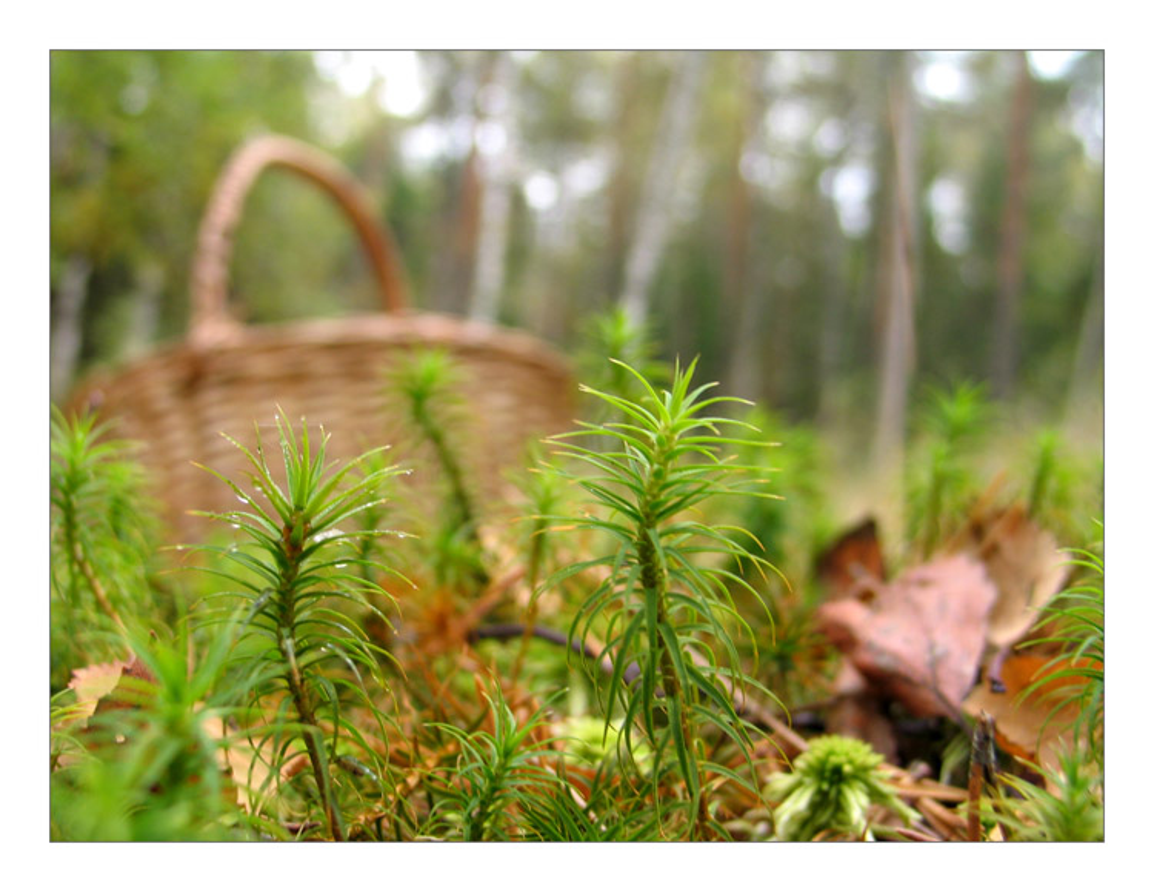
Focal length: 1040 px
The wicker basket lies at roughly 30.4 inches from the camera.
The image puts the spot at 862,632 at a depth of 17.8 inches.
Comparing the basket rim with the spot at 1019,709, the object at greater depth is the basket rim.
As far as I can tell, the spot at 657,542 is 13.4 inches from the camera.
